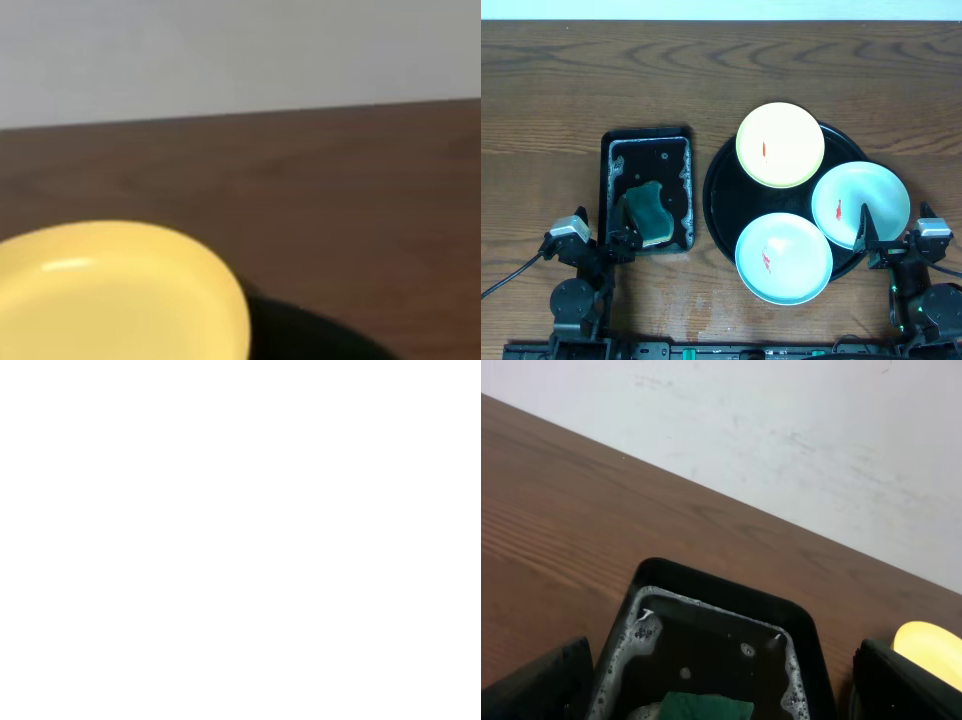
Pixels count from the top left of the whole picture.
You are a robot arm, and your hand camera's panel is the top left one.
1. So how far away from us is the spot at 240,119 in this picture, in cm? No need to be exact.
63 centimeters
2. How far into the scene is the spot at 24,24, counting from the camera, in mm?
648 millimeters
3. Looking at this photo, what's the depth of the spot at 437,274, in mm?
397 millimeters
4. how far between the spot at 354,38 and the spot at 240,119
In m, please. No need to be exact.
0.11 meters
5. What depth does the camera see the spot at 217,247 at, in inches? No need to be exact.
18 inches
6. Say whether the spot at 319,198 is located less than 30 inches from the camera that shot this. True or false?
True
